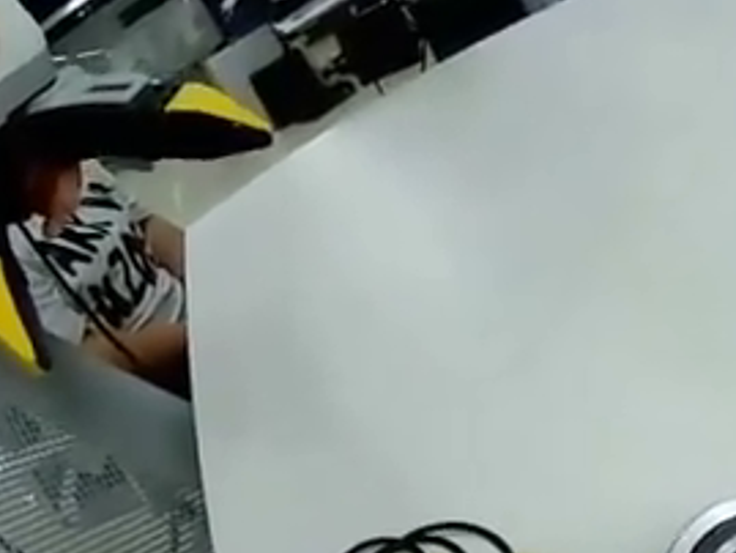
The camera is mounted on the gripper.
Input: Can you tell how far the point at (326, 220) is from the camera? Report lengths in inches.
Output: 15.1 in
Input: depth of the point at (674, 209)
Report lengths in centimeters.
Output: 21.9 cm
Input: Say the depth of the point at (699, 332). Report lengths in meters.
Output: 0.166 m
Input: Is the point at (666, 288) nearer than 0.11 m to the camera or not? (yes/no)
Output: no
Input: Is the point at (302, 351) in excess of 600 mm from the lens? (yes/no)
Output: no
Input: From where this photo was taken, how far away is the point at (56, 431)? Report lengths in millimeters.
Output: 232 mm
